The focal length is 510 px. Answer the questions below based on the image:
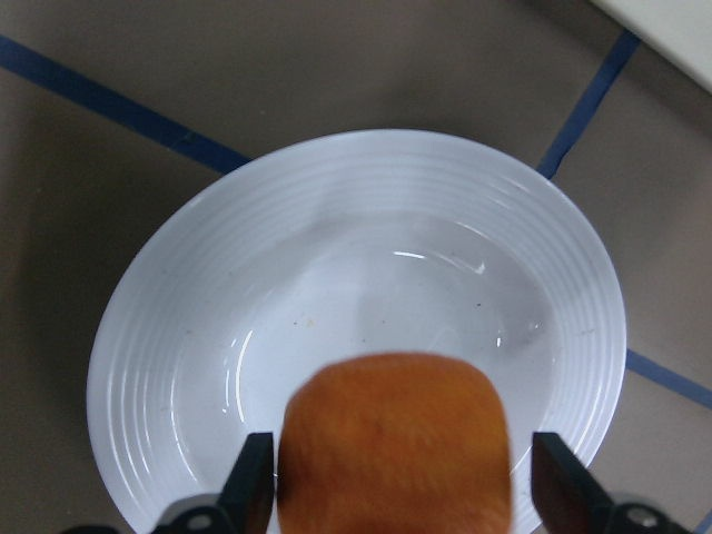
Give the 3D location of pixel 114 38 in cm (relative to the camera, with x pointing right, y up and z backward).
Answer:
(-8.7, 8.1, -18.2)

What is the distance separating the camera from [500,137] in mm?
222

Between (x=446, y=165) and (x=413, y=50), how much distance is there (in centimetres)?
5.1

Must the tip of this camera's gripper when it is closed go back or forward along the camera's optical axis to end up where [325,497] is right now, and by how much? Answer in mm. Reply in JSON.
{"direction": "back", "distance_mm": 21}

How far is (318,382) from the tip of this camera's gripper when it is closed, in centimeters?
3.4

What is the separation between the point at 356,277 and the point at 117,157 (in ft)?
0.34

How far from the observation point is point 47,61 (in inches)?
7.08

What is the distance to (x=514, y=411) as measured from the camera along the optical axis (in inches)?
9.69

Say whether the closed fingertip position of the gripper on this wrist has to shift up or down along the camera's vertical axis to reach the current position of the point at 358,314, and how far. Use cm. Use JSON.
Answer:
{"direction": "up", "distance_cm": 3.7}

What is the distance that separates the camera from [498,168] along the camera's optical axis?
0.19 m

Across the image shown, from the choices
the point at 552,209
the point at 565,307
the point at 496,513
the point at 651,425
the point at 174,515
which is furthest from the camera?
the point at 651,425

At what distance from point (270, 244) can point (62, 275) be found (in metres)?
0.09

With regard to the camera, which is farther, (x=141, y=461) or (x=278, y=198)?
(x=141, y=461)

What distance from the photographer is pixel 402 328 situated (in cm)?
23.5

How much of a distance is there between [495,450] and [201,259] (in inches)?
4.59

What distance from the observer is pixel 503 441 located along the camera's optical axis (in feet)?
0.51

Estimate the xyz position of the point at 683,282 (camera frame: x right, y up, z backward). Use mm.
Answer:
(168, -8, -268)

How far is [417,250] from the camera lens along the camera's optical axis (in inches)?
8.45

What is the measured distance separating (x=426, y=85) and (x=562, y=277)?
3.85 inches

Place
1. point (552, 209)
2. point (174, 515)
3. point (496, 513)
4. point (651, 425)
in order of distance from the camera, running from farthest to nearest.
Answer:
1. point (651, 425)
2. point (552, 209)
3. point (496, 513)
4. point (174, 515)

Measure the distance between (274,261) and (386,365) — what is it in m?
0.06

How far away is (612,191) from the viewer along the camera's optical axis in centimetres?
24.2

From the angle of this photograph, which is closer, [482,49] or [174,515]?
[174,515]

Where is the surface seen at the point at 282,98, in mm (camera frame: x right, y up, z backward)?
(-31, 65, -199)

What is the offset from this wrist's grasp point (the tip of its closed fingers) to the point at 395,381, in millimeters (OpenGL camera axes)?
(-1, 22, -3)

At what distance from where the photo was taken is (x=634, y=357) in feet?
0.91

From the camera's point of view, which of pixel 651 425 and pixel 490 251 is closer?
pixel 490 251
